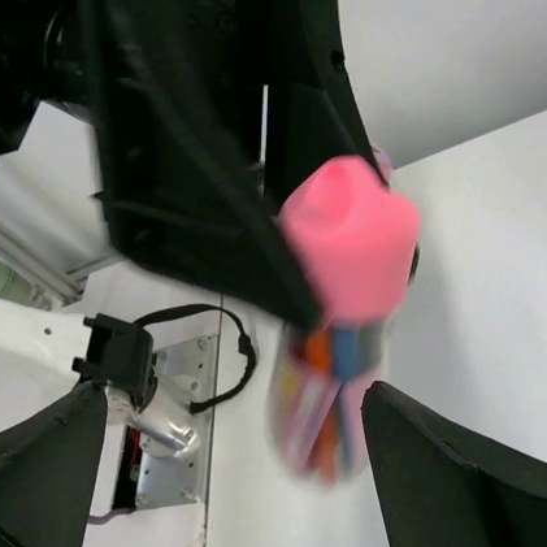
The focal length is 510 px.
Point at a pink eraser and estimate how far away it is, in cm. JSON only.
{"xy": [352, 230], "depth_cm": 14.4}
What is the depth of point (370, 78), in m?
0.628
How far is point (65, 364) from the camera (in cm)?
44.8
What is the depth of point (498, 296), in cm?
46.9
